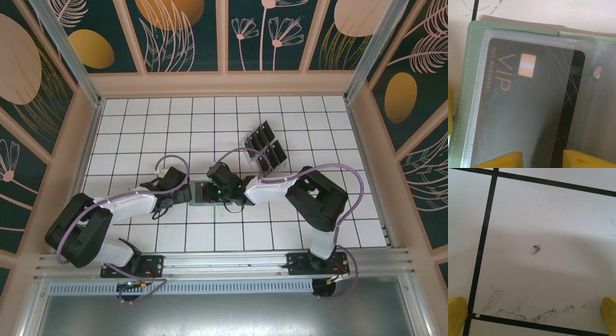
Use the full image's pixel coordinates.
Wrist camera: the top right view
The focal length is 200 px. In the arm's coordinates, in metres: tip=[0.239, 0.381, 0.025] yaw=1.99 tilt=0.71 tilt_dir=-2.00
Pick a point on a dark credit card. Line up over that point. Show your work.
Dark credit card: pixel (522, 105)
Spot straight below the gripper: (551, 156)
Error right in the image ≈ -0.015 m
Error up in the image ≈ 0.025 m
Image right, in the arm's axes = (cos(yaw), sin(yaw)) = (cos(1.99), sin(1.99)) = (-0.407, 0.913)
Image up, in the arm's axes = (-sin(yaw), cos(yaw)) = (-0.913, -0.407)
Move = error right × image right + error up × image up = -0.015 × (-0.407, 0.913) + 0.025 × (-0.913, -0.407) = (-0.017, -0.024) m
Target = tip + move = (0.239, 0.381) + (-0.017, -0.024) = (0.222, 0.357) m
Length of the move = √((-0.017)² + (-0.024)²) = 0.029 m
Lined up before the move (within 0.02 m)? 0.029 ≥ 0.02, so no
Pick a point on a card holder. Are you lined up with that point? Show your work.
Card holder: pixel (522, 29)
Spot straight below the gripper: (551, 156)
Error right in the image ≈ -0.013 m
Error up in the image ≈ 0.066 m
Image right, in the arm's axes = (cos(yaw), sin(yaw)) = (cos(1.99), sin(1.99)) = (-0.407, 0.913)
Image up, in the arm's axes = (-sin(yaw), cos(yaw)) = (-0.913, -0.407)
Move = error right × image right + error up × image up = -0.013 × (-0.407, 0.913) + 0.066 × (-0.913, -0.407) = (-0.055, -0.039) m
Target = tip + move = (0.239, 0.381) + (-0.055, -0.039) = (0.184, 0.342) m
Length of the move = √((-0.055)² + (-0.039)²) = 0.067 m
Lined up (within 0.02 m)? 0.067 ≥ 0.02, so no
